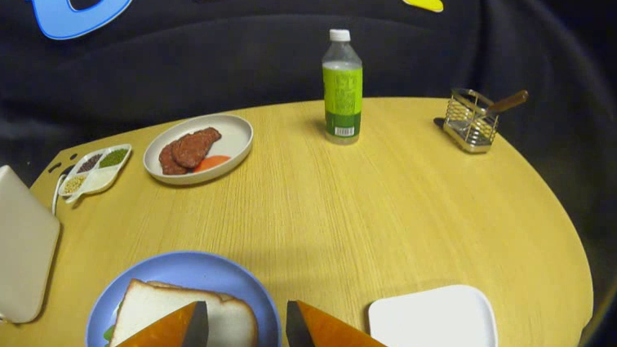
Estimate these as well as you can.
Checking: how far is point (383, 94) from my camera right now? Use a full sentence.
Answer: The distance between the lens and point (383, 94) is 69.6cm.
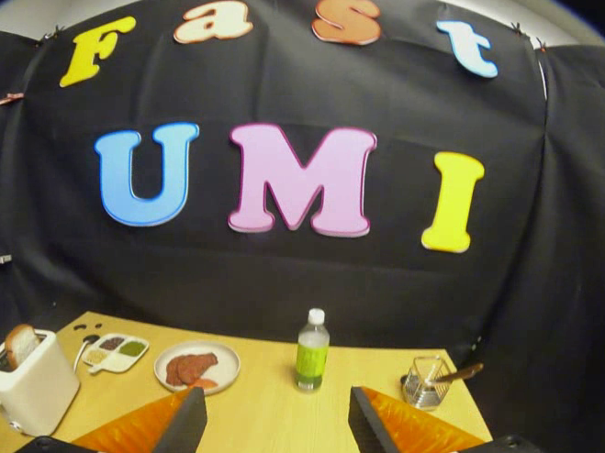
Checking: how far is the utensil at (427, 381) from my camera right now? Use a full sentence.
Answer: The distance between the lens and the utensil at (427, 381) is 46.4cm.
